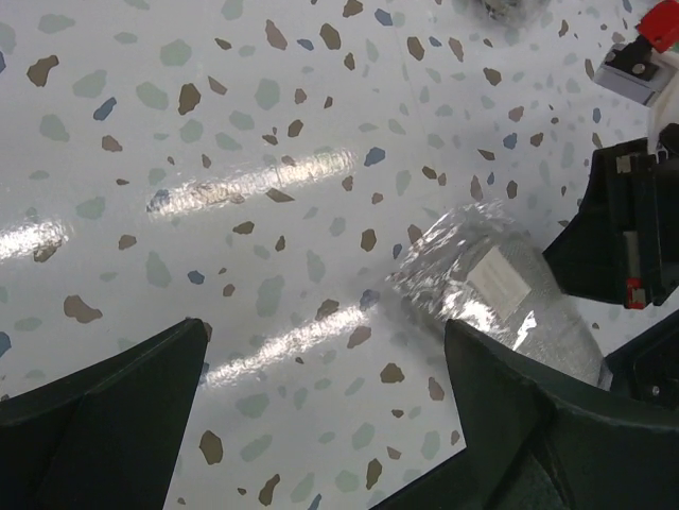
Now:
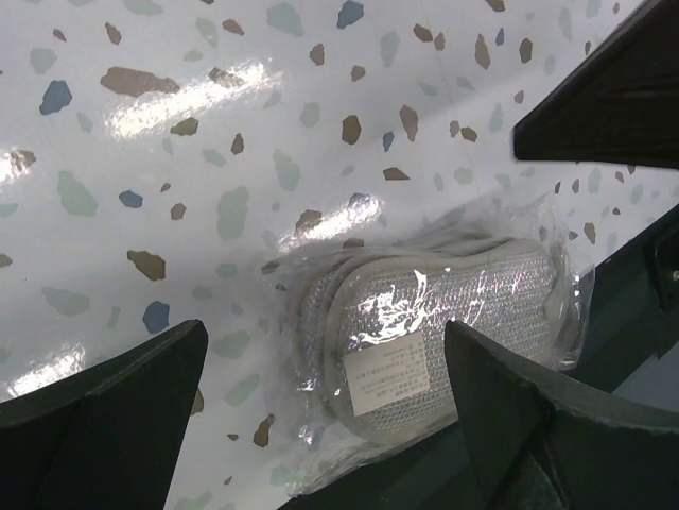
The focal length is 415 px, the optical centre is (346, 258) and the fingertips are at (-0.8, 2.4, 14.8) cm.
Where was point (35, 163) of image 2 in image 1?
[135, 244]
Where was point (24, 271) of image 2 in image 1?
[109, 324]
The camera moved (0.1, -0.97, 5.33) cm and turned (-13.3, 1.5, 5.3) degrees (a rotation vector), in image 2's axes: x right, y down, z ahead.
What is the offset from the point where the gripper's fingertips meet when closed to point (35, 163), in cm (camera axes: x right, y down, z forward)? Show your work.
Same point in image 1: (135, 244)
Lens distortion: small
With the camera's turn undone = (135, 244) rotated by (13.3, -1.5, -5.3) degrees = (109, 166)
Shift in x = 109 − 35 = 74 px
Pixels from centre = 109 − 346 = -237 px
Depth = (focal length × move right − pixels from centre × move ahead) ÷ shift = (415 × 0.1 − (-237) × 5.33) ÷ 74 = (41.5 − (-1263.21)) ÷ 74 = 1304.71 ÷ 74 = 17.6 cm
Right of the camera ≈ -13.4 cm
Down from the camera ≈ -4.1 cm
From the fingertips = (right, down, depth) − fingertips = (-13.4, -4.1, 17.6) − (-0.8, 2.4, 14.8) = (-12.6, -6.5, 2.8) cm
Is that point where the fingertips would close? no
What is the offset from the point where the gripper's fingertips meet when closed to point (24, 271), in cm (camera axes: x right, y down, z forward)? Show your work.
Same point in image 1: (109, 324)
Lens distortion: small
With the camera's turn undone = (109, 324) rotated by (13.3, -1.5, -5.3) degrees = (101, 250)
Shift in x = 101 − 24 = 77 px
Pixels from centre = 101 − 346 = -245 px
Depth = (focal length × move right − pixels from centre × move ahead) ÷ shift = (415 × 0.1 − (-245) × 5.33) ÷ 77 = (41.5 − (-1305.85)) ÷ 77 = 1347.35 ÷ 77 = 17.5 cm
Right of the camera ≈ -13.8 cm
Down from the camera ≈ 0.6 cm
From the fingertips = (right, down, depth) − fingertips = (-13.8, 0.6, 17.5) − (-0.8, 2.4, 14.8) = (-13.0, -1.8, 2.7) cm
Is that point where the fingertips would close? no
